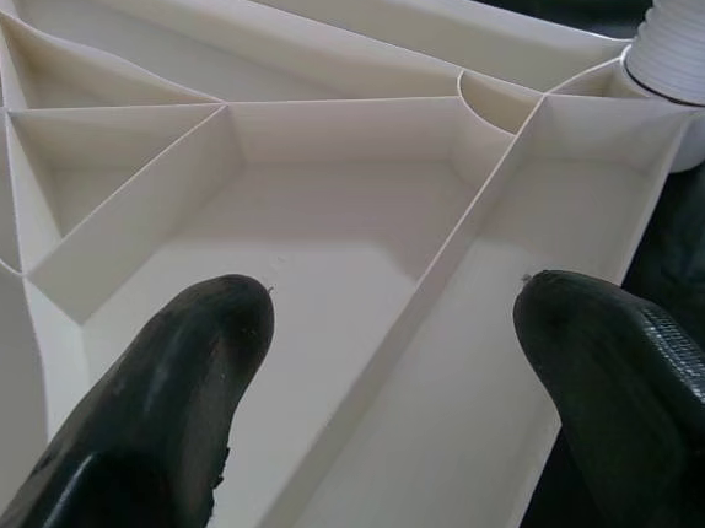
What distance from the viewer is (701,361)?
2.48 inches

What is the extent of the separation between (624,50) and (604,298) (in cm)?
24.0

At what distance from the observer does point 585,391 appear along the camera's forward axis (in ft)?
0.25

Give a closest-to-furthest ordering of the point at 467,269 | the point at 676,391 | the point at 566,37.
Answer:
the point at 676,391, the point at 467,269, the point at 566,37

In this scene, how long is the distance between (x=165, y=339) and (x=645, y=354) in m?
0.06

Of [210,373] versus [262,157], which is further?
[262,157]

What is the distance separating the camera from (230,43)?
0.31 meters

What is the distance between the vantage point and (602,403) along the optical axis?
0.236 ft

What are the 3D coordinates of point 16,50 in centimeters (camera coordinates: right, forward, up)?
(-20.2, 29.9, 12.8)

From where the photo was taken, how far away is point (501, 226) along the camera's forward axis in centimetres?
20.9

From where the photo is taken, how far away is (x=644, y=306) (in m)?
0.07

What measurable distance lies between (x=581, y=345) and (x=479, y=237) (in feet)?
0.43

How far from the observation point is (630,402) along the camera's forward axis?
66 millimetres

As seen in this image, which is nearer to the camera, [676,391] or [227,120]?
[676,391]

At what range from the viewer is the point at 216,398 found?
0.07m

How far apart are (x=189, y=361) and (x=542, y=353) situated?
0.201 feet

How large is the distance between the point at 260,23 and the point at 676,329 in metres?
0.28

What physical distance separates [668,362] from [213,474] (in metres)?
0.06

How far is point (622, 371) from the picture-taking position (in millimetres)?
67

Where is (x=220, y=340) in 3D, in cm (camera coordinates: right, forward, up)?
(-2.0, 7.6, -1.2)

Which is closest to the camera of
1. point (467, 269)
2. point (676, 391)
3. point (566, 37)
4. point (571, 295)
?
point (676, 391)

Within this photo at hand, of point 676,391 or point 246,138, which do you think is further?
point 246,138

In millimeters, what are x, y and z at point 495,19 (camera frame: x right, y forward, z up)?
(85, 299, 146)
